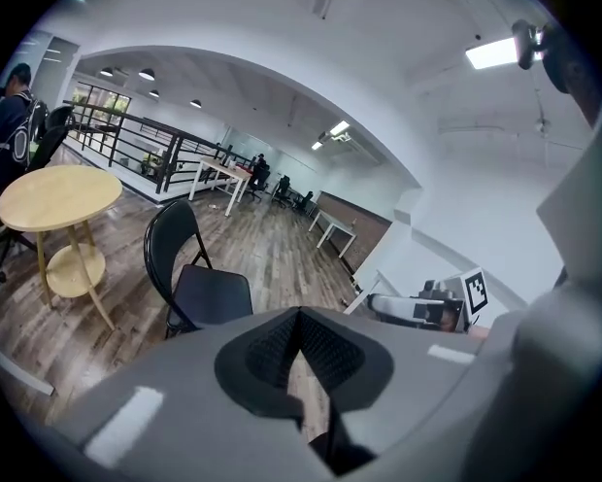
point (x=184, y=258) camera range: 1.15 m
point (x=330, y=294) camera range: 2.01 m
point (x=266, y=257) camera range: 2.00 m
